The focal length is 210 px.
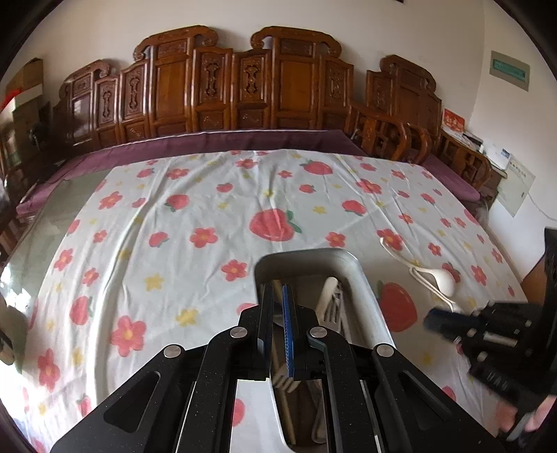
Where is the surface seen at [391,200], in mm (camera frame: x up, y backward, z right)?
(85, -444, 263)

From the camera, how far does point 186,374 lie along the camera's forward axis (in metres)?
0.06

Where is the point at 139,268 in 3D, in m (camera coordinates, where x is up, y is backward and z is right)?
(-0.046, -0.264, -0.203)

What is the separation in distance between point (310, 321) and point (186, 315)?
193mm

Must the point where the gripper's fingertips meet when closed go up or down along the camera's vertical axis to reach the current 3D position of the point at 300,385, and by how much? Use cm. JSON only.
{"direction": "down", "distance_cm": 11.6}

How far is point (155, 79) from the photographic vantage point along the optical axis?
31.87 inches

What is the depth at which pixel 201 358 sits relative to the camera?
7.1cm

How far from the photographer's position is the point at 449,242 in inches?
14.13

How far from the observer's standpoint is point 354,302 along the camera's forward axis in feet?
0.81

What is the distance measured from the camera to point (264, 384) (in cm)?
18.1

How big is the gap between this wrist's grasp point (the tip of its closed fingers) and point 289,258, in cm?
11.5

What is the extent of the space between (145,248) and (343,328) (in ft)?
1.00

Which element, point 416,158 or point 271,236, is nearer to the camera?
point 271,236

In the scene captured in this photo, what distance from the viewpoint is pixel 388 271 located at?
0.30 meters

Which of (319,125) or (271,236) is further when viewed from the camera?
(319,125)

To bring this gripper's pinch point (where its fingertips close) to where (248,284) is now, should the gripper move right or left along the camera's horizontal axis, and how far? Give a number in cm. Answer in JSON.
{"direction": "left", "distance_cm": 3.7}

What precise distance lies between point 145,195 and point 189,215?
0.14 m

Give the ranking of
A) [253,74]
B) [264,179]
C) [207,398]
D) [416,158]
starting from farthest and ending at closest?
[253,74]
[416,158]
[264,179]
[207,398]

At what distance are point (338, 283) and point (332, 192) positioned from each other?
23.1 centimetres

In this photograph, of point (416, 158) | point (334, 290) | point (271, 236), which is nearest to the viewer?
point (334, 290)

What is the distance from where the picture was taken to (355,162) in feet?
1.88

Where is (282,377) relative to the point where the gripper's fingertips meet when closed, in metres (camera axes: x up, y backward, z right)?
(-0.099, -0.042, 0.005)

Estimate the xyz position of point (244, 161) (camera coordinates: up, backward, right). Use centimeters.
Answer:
(18.7, -50.6, -8.3)

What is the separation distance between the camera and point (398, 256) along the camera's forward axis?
1.046 feet

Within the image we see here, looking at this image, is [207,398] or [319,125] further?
[319,125]

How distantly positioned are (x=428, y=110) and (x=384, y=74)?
0.45 metres
